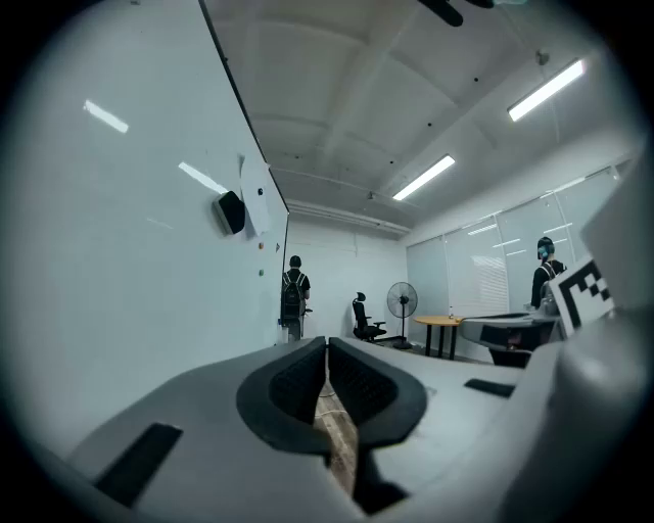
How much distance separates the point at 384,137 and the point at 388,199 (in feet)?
4.929

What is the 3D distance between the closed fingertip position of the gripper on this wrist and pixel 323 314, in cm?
324.9

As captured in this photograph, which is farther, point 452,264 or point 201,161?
point 452,264

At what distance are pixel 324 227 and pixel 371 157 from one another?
185.4 cm

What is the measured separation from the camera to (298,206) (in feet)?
9.658

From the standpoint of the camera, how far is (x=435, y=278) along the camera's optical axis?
114.41 inches

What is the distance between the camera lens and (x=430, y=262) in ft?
10.142

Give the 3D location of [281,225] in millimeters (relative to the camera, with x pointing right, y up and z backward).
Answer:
(-287, 238, -963)

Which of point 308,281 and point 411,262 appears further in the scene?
point 411,262

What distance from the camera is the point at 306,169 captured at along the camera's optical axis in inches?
126.75

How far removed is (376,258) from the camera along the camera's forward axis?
384.3cm

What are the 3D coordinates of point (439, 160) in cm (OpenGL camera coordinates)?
(165.6, 147.2, -169.5)

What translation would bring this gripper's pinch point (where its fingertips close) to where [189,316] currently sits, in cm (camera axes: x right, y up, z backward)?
(-30.5, -6.5, -15.2)

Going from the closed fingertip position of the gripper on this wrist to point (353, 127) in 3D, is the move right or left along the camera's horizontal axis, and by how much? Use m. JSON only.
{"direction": "right", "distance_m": 0.465}

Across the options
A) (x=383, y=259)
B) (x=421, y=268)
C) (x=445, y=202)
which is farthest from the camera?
(x=383, y=259)

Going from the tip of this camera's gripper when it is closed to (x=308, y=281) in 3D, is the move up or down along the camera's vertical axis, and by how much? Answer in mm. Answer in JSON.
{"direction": "down", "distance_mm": 241}

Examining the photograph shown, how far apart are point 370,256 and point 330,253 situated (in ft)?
3.479

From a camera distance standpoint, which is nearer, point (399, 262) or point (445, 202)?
point (445, 202)

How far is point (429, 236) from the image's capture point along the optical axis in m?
3.145

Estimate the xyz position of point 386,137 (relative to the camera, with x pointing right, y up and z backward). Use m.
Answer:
(1.113, 2.281, -2.254)

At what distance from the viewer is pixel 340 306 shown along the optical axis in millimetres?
3322

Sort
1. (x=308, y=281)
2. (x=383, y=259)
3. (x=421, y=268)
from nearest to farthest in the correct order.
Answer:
1. (x=308, y=281)
2. (x=421, y=268)
3. (x=383, y=259)

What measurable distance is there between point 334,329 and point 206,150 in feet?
11.255

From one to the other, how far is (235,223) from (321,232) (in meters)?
3.207

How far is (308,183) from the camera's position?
10.903 ft

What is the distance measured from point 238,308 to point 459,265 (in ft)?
11.205

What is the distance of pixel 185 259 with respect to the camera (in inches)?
10.20
